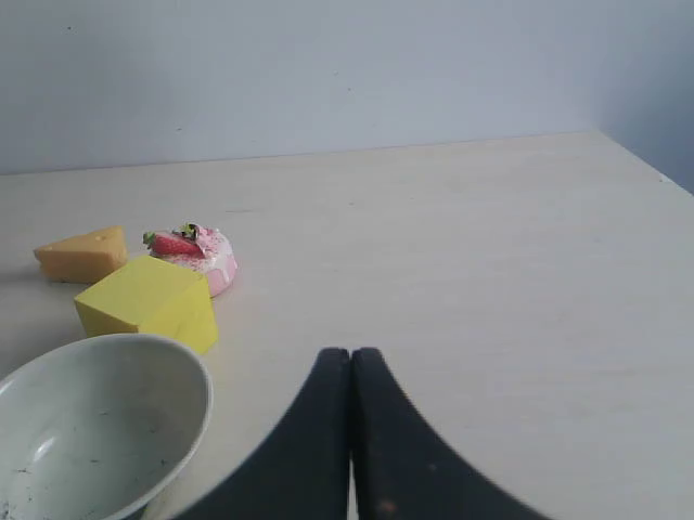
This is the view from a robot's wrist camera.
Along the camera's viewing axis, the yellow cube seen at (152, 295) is 34.7 cm out.
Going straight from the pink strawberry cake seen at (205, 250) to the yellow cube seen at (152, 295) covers 8.0 cm.
